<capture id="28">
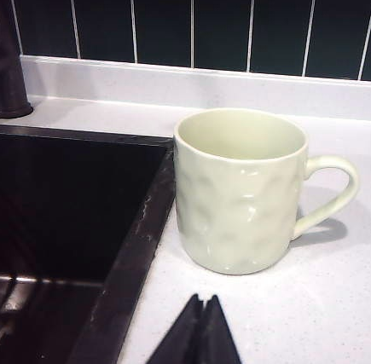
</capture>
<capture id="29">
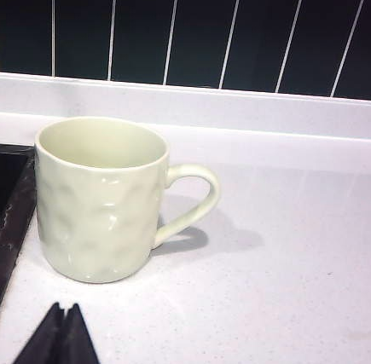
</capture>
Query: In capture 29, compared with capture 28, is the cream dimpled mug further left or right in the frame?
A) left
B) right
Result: A
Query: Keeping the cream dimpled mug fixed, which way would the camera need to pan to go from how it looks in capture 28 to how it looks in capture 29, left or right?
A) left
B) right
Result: B
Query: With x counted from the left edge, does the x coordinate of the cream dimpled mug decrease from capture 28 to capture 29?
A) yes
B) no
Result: A
